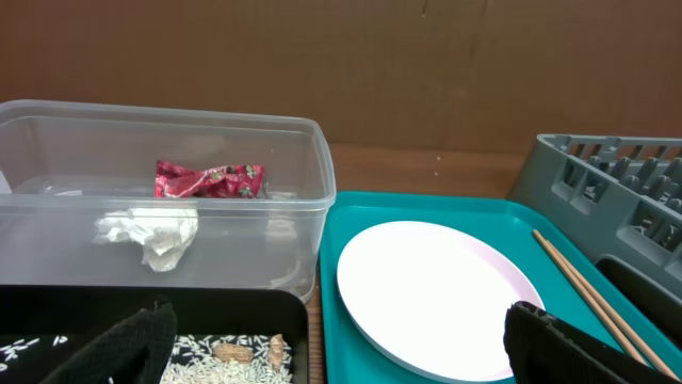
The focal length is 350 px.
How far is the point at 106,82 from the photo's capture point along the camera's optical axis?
1.736 ft

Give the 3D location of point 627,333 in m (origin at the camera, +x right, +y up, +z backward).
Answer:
(0.264, -0.129, -0.316)

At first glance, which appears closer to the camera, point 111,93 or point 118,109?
point 118,109

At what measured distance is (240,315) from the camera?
25.7cm

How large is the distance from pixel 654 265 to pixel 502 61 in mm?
381

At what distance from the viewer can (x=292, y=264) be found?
29.2 cm

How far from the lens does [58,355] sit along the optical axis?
0.06 m

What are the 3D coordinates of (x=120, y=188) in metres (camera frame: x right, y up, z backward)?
(-0.260, 0.006, -0.405)

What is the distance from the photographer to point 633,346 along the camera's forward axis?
1.014ft

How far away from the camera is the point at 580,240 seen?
0.41 m

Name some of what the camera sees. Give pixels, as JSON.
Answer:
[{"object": "black tray", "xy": [149, 304]}]

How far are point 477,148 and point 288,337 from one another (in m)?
0.54

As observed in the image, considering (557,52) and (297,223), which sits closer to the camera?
(297,223)

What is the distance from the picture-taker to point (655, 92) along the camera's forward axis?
64.2 centimetres

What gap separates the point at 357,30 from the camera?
0.53m

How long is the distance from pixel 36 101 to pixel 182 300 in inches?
11.07

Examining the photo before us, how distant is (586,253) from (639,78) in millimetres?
438

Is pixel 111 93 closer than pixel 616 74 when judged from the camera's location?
Yes
